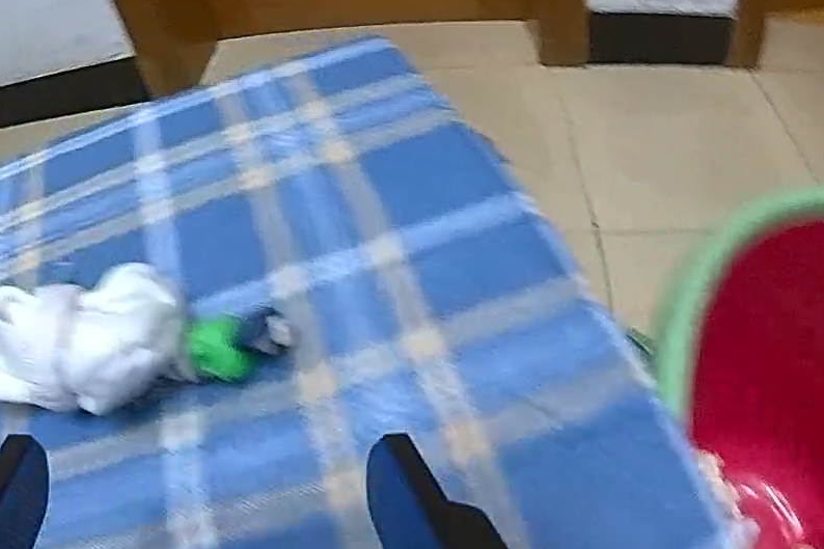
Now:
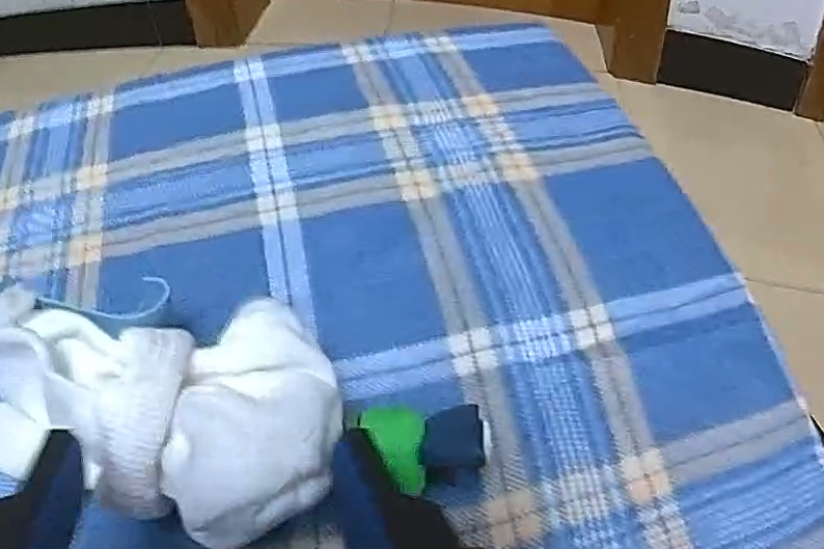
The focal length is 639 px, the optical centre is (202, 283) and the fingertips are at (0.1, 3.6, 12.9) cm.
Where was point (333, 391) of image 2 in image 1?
[174, 310]
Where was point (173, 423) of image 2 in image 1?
[62, 334]
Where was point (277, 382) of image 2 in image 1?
[131, 306]
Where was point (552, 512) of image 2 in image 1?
[347, 376]
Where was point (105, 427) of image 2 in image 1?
[22, 343]
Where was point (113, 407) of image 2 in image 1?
[29, 330]
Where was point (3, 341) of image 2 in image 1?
out of view
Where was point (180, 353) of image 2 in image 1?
[69, 295]
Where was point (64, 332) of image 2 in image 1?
[5, 298]
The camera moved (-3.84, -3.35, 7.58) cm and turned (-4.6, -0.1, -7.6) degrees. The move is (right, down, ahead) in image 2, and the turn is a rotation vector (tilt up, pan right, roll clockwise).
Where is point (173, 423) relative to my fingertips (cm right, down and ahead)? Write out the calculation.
Match in image 1: (62, 334)
Lens distortion: small
Corrected for the turn = (62, 334) rotated by (4.6, 0.1, 7.6) degrees = (61, 264)
Parallax in y = 264 - 423 = -159 px
Pixels from centre = 264 - 283 = -19 px
Depth = (focal length * move down - pixels from centre * move ahead) / parallax = (639 * (-3.35) - (-19) * 7.58) / (-159) = (-2140.65 - (-144.02)) / (-159) = -1996.63 / (-159) = 12.6 cm
Right of the camera = (x - centre x) * depth / focal length = (173 - 202) * 12.6 / 639 = -0.6 cm
Down from the camera = (y - centre y) * depth / focal length = (423 - 283) * 12.6 / 639 = 2.8 cm
Offset = (right, down, depth) - fingertips = (-0.6, 2.8, 12.6) - (0.1, 3.6, 12.9) = (-0.7, -0.8, -0.3) cm
Between the fingers? yes
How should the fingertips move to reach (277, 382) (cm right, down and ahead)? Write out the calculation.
Match in image 1: (131, 306)
Lens distortion: small
Corrected for the turn = (131, 306) rotated by (4.6, 0.1, 7.6) degrees = (133, 245)
Parallax in x = 133 - 277 = -144 px
Pixels from centre = 133 - 202 = -69 px
Depth = (focal length * move right - pixels from centre * move ahead) / parallax = (639 * (-3.84) - (-69) * 7.58) / (-144) = (-2453.76 - (-523.02)) / (-144) = -1930.74 / (-144) = 13.4 cm
Right of the camera = (x - centre x) * depth / focal length = (277 - 202) * 13.4 / 639 = 1.6 cm
Down from the camera = (y - centre y) * depth / focal length = (382 - 283) * 13.4 / 639 = 2.1 cm
Offset = (right, down, depth) - fingertips = (1.6, 2.1, 13.4) - (0.1, 3.6, 12.9) = (1.5, -1.5, 0.5) cm
Between the fingers? maybe
